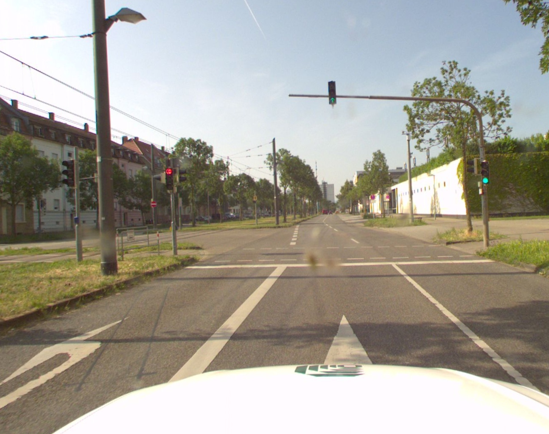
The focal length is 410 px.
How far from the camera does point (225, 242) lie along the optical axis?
878 inches

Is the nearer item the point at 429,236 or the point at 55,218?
the point at 429,236

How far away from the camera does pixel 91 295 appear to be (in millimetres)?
7950

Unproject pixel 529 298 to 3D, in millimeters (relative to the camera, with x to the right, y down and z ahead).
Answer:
(4194, 1327, 6298)

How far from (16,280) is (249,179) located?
66.8 m

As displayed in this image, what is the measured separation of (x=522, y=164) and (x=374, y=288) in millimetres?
34651

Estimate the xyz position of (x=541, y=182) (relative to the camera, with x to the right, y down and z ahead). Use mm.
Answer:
(24595, -3116, 34861)

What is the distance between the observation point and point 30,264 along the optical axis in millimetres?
14007

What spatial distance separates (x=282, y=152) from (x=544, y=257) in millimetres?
42560

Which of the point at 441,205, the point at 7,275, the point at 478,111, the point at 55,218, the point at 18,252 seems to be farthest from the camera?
the point at 55,218

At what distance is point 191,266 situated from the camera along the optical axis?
12.4m

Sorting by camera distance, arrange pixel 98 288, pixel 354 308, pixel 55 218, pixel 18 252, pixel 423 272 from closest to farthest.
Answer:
1. pixel 354 308
2. pixel 98 288
3. pixel 423 272
4. pixel 18 252
5. pixel 55 218

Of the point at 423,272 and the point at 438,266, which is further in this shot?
the point at 438,266

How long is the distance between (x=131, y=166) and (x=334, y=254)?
73.6 meters

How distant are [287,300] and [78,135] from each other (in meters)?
67.9

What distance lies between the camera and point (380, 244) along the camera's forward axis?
59.7ft

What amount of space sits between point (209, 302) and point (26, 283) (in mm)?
4742

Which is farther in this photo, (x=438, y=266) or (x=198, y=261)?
(x=198, y=261)

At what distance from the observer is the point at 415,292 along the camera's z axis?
7.27 metres

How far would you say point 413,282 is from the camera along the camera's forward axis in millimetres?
8244

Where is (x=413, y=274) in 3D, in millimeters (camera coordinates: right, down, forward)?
(3306, 1327, 9296)

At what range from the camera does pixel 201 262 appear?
13.3 m

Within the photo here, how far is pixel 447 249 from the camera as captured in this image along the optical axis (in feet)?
48.3
